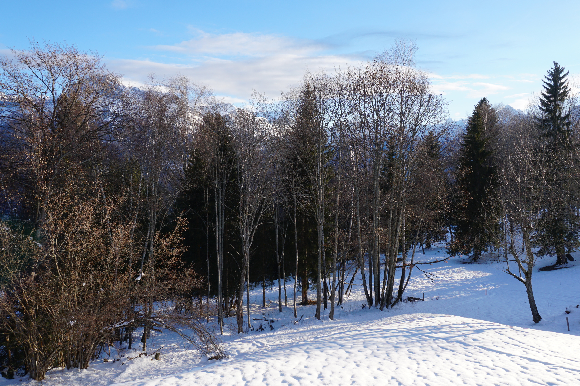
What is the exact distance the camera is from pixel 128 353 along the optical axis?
48.2ft

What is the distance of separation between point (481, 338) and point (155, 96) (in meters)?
19.2

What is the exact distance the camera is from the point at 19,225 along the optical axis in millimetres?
14055

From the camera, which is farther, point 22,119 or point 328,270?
point 328,270

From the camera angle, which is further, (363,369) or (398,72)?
(398,72)

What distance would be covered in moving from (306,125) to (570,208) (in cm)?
1344

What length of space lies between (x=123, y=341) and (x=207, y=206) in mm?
8030

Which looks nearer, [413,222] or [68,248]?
[68,248]

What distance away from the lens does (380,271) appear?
24.4m

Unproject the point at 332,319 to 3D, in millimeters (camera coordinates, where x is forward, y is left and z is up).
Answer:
(17620, -2249, -6625)

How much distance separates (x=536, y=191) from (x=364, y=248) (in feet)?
32.6

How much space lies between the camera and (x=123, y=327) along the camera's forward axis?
46.9 feet

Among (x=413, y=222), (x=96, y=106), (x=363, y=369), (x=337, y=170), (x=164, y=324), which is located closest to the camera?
(x=363, y=369)

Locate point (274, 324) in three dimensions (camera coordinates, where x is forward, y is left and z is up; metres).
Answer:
(19.48, 0.85, -7.53)

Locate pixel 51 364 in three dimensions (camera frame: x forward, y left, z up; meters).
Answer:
(12.01, 8.19, -5.92)

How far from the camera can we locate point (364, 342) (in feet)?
35.5

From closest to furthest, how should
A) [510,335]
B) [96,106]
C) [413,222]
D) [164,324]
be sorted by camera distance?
[510,335] < [164,324] < [96,106] < [413,222]

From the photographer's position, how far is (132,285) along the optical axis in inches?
559

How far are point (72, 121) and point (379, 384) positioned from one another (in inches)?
610

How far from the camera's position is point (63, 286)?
11763 mm

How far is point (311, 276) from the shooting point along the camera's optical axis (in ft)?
73.5

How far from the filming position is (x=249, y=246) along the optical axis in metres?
19.3

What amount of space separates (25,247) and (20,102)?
6.53 m
